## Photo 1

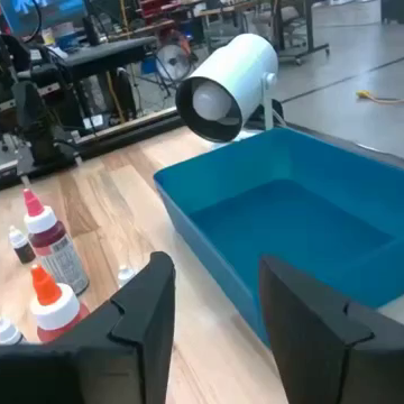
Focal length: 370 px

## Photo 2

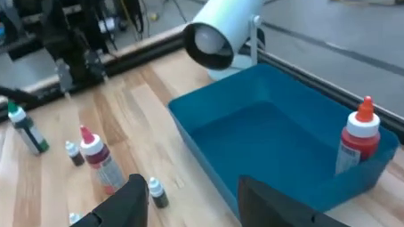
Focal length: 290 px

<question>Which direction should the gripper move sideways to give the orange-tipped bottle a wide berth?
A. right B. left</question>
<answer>B. left</answer>
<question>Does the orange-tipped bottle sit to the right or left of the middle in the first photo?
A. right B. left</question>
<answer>B. left</answer>
